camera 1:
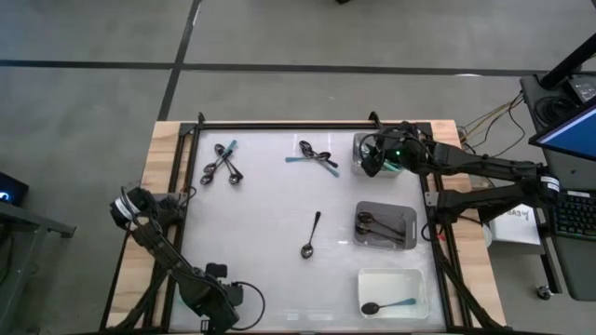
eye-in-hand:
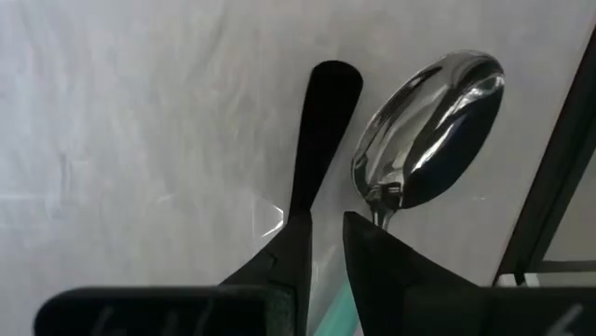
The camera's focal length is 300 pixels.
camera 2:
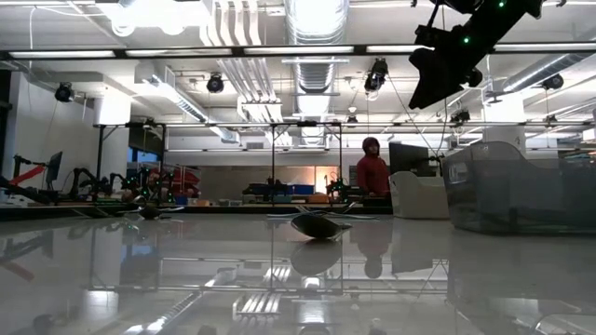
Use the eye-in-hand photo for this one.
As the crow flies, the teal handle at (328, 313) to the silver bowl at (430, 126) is 3.7 in.
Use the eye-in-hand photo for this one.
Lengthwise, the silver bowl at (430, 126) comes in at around 2.2 in.
